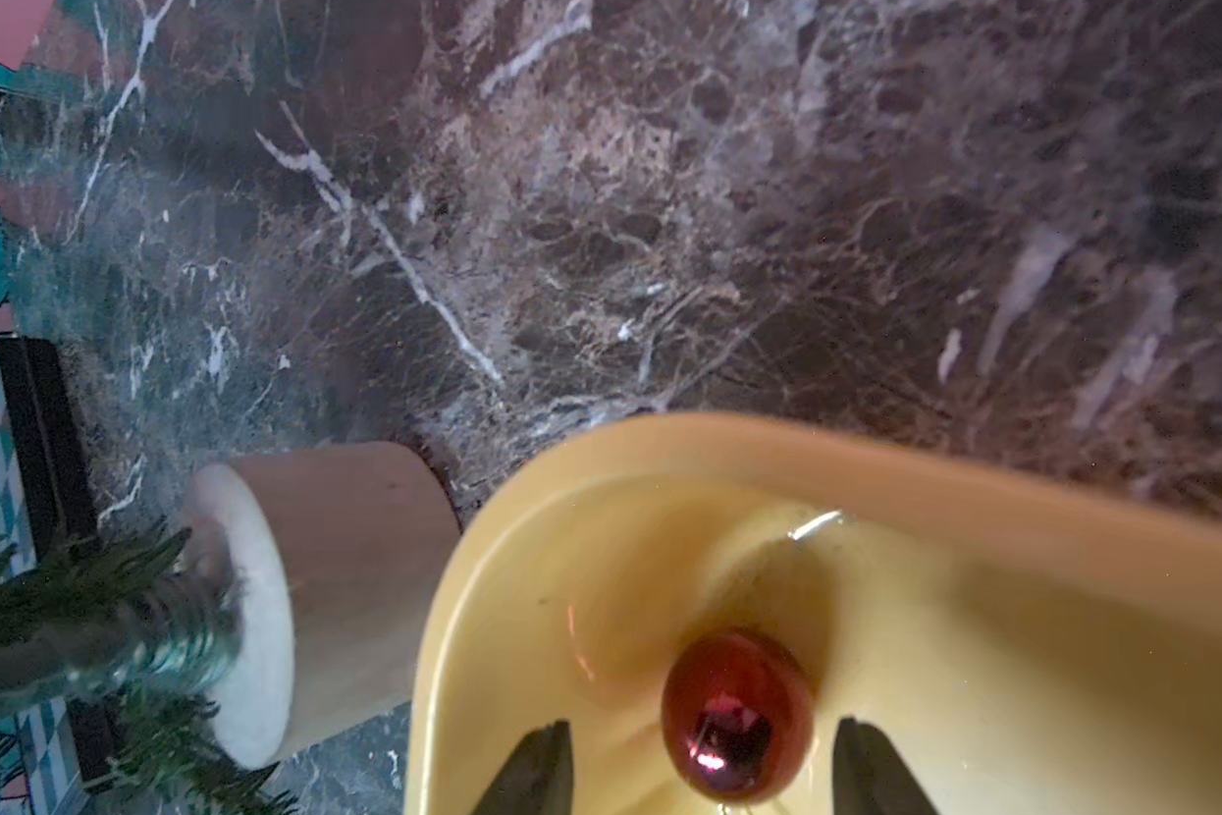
Question: Is the width of the red ornament at (736, 697) above 5 cm?
Answer: No.

Question: distance from camera to the red ornament at (736, 697)?
Answer: About 11.6 cm.

